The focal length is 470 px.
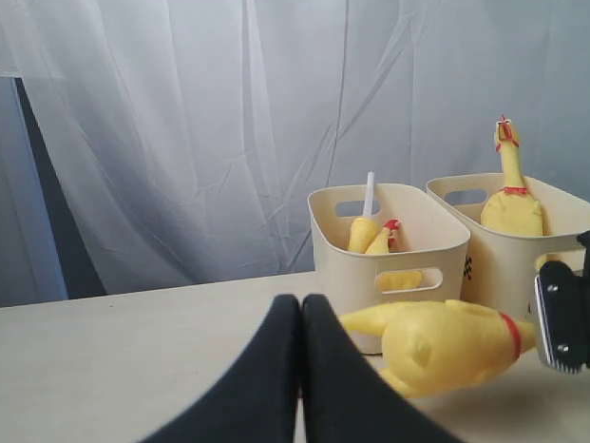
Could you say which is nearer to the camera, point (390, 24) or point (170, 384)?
point (170, 384)

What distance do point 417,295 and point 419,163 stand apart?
417 millimetres

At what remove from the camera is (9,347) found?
0.638m

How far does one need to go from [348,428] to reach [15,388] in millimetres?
625

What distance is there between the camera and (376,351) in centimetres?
58.0

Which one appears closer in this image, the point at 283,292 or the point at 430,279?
the point at 430,279

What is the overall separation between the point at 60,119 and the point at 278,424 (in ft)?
3.078

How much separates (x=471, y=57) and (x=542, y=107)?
18.2 cm

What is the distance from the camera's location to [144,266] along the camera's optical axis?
3.410 feet

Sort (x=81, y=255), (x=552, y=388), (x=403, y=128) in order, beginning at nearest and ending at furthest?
1. (x=552, y=388)
2. (x=403, y=128)
3. (x=81, y=255)

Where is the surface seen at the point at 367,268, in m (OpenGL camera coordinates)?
(0.081, -0.052, -0.525)

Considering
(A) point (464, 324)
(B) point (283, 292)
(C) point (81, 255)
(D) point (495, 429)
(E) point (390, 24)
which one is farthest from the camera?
(C) point (81, 255)

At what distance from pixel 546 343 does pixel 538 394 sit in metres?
0.205

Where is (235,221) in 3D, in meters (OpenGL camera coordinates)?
(-0.117, 0.001, -0.914)

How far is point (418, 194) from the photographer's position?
2.345 feet

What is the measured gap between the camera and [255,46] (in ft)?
2.533

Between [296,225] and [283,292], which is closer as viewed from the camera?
[283,292]

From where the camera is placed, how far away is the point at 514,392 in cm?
52.2

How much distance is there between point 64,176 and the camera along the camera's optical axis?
3.053ft

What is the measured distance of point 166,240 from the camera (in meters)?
0.985

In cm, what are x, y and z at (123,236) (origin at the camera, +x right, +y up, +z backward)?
(-36.1, -3.1, -99.7)

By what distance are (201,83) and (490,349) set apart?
61.8cm

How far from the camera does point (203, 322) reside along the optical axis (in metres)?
0.669
